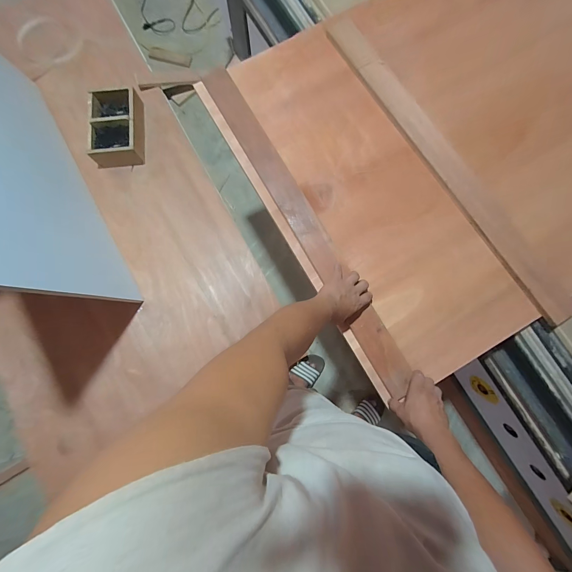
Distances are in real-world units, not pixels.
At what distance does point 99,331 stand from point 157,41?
1.736 meters

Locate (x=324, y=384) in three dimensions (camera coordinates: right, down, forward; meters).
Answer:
(0.180, 0.458, 1.316)

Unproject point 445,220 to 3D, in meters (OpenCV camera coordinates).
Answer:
(0.403, -0.167, 0.717)

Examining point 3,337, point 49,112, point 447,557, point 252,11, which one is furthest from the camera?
point 49,112

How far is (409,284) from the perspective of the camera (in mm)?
704

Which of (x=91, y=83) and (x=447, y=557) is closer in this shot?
(x=447, y=557)

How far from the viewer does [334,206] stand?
0.750m

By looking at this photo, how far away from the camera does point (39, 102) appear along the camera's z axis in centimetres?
141.3

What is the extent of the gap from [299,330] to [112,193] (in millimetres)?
1405

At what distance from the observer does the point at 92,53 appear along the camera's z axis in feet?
5.348

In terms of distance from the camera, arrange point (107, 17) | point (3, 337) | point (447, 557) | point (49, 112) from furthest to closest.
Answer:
point (107, 17), point (49, 112), point (3, 337), point (447, 557)

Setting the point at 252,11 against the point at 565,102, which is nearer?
the point at 565,102

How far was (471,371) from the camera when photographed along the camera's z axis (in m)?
1.041

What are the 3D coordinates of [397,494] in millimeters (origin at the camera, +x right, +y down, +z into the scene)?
(110, 206, 280)

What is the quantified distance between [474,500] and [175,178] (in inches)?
60.64

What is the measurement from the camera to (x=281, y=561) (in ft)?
0.483

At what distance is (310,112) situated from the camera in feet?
2.590

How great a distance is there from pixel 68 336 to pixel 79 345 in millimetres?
60

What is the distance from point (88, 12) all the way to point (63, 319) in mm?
1854

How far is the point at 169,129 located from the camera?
4.798 feet

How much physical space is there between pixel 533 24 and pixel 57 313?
201.2 cm

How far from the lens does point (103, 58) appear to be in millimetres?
1610

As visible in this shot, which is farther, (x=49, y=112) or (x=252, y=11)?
(x=49, y=112)
